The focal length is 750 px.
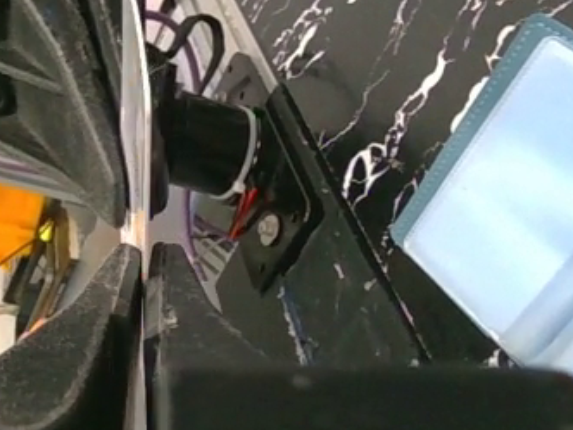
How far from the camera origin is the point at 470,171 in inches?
10.97

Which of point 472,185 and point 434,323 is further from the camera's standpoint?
point 434,323

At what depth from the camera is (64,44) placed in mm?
165

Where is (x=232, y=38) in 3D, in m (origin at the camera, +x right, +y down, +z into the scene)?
(-0.045, -0.142, 0.597)

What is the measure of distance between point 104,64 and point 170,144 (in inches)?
11.63

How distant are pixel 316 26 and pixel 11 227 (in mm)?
608

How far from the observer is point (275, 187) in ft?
1.535

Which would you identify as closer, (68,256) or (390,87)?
(390,87)

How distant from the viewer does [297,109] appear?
1.574 feet

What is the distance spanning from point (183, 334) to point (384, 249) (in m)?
0.280

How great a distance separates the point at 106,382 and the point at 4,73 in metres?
0.136

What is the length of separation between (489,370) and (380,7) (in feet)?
1.316

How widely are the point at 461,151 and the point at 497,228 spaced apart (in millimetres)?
32

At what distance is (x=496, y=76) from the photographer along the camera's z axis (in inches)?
11.03

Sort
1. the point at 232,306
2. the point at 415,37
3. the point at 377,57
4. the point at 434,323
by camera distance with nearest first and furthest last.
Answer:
the point at 434,323
the point at 415,37
the point at 377,57
the point at 232,306

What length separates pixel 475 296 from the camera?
279 millimetres

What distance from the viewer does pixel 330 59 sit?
17.82 inches

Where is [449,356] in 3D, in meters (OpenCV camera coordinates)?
(0.064, 0.056, 0.317)

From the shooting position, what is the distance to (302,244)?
1.433 feet

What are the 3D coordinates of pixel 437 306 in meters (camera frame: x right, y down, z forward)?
(0.062, 0.038, 0.329)

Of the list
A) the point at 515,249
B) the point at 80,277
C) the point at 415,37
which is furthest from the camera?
the point at 80,277

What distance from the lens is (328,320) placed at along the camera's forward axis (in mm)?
397
